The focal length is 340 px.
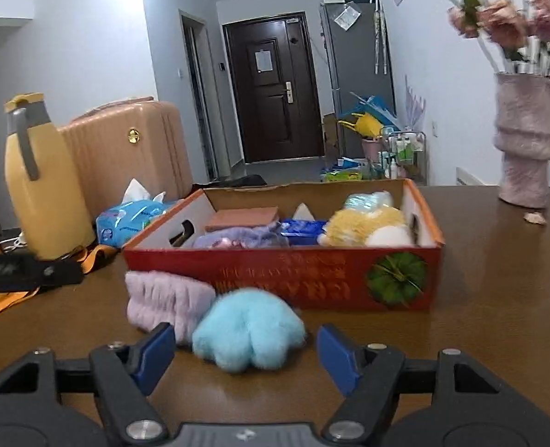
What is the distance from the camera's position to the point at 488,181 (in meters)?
1.105

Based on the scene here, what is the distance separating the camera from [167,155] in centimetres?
63.2

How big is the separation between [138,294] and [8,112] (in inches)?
17.86

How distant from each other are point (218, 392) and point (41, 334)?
25.0cm

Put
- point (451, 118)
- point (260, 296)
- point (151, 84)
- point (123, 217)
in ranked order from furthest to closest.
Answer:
point (151, 84)
point (451, 118)
point (123, 217)
point (260, 296)

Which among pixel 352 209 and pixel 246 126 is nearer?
pixel 352 209

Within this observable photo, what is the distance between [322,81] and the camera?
14.476ft

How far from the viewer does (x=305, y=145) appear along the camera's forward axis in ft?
15.712

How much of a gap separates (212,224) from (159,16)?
9.952ft

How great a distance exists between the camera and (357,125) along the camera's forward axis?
2.676 meters

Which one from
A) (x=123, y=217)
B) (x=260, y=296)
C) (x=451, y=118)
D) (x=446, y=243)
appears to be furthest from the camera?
(x=451, y=118)

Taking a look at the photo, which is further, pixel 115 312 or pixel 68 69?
pixel 68 69

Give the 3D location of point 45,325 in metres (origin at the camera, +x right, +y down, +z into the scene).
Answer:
(-0.281, 0.123, 0.340)

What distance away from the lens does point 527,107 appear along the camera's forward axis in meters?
0.438

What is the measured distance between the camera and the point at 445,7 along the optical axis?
3.851 ft

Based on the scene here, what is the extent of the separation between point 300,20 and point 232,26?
0.952 m

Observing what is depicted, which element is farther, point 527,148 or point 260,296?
point 527,148

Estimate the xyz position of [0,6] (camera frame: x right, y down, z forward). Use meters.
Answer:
(-2.542, -2.191, 1.982)

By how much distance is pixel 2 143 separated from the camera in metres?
2.984

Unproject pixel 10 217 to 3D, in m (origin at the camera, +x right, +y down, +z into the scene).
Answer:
(-3.263, -0.135, 3.349)

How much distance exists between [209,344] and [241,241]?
169mm

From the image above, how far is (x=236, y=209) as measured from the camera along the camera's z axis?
0.542m

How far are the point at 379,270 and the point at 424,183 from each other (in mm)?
1972
